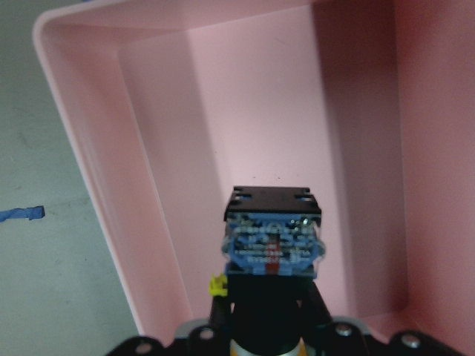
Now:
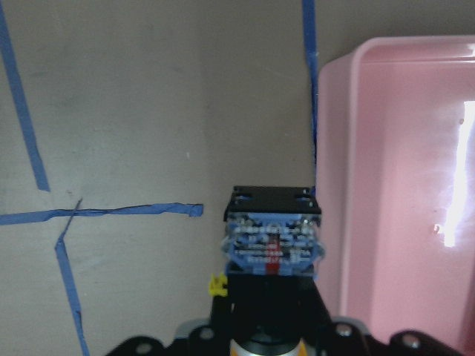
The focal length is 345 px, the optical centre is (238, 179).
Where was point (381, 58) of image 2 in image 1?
[173, 30]
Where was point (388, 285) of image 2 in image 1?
hidden
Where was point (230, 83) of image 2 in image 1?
[32, 81]
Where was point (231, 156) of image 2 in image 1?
[55, 155]
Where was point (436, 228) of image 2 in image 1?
hidden
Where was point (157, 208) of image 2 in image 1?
out of view
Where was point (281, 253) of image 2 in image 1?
moved
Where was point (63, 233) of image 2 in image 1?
out of view
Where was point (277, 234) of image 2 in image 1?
moved
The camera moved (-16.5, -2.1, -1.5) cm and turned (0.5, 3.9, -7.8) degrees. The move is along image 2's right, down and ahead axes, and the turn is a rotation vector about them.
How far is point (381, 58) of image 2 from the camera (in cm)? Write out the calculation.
Same point in image 1: (173, 30)
Lens distortion: small
With the camera's turn undone = (173, 30) rotated by (-0.5, -3.9, 7.8) degrees = (170, 23)
Shift in x = 170 - 381 = -211 px
Pixels from centre = 170 - 238 = -68 px
Depth = (focal length * move right - pixels from centre * move ahead) / shift = (345 * (-16.5) - (-68) * (-1.5)) / (-211) = (-5692.5 - 102) / (-211) = -5794.5 / (-211) = 27.5 cm
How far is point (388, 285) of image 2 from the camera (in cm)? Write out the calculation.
Same point in image 1: hidden, so can't triangulate
Depth ~ 33.5 cm
